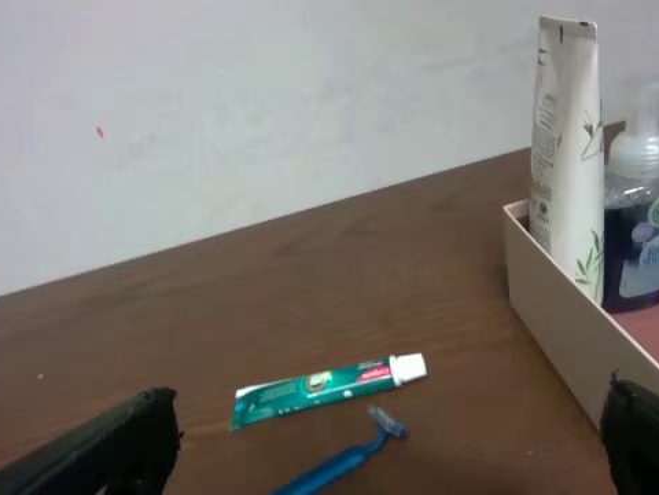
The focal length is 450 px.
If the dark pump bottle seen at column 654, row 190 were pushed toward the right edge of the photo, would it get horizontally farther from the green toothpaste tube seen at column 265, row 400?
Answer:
yes
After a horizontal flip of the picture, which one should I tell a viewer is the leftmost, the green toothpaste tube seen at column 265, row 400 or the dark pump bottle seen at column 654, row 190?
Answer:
the dark pump bottle
